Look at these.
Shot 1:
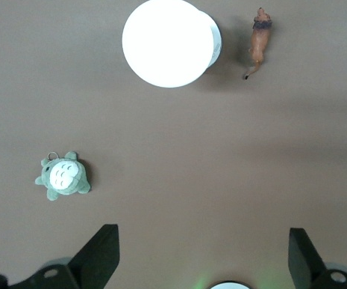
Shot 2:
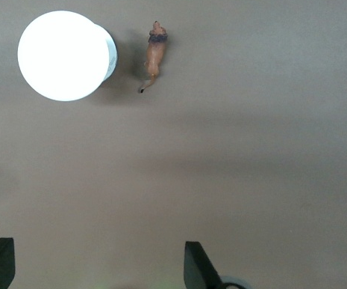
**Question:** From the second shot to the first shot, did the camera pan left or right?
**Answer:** left

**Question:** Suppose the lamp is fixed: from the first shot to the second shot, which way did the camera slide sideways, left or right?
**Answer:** right

